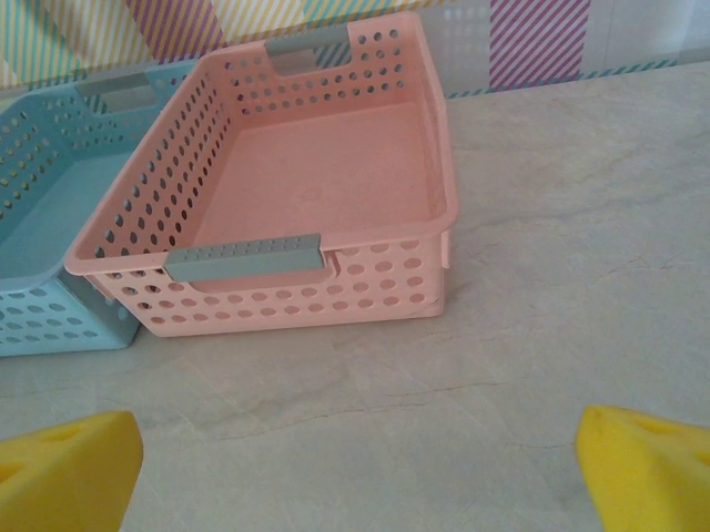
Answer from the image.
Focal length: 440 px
Pixel <487, 30> appears at a camera distance of 41.8 cm.
Looking through the camera, pixel <345, 184> is about 36.6 cm away.
Measured point to point, pixel <34, 467> and pixel <265, 508> are 16.5 cm apart.
Ranking pixel <34, 467> and pixel <265, 508> by depth, the farther comes out as pixel <265, 508>.
Measured from the camera, pixel <421, 229> is 19.6 cm away.
The Euclidean distance from pixel <487, 30> to pixel <377, 267> measures 32.8 cm.
Relative to the camera, pixel <377, 267> sits at a depth of 21.6 cm.
